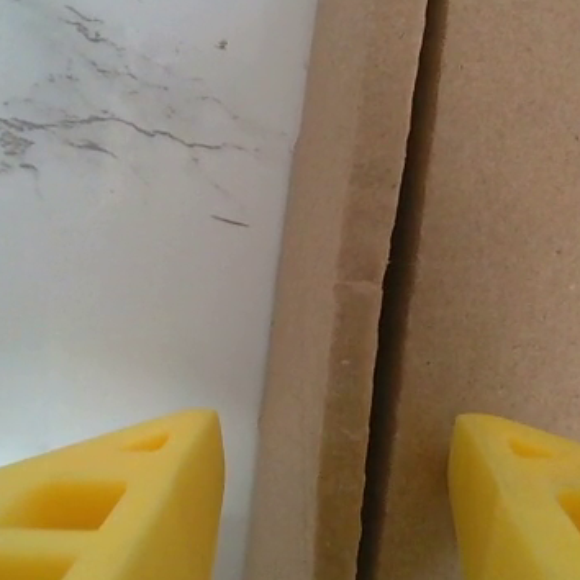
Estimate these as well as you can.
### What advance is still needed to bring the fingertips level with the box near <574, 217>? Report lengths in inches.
Roughly 0.9 inches.

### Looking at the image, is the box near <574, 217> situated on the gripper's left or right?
Right.

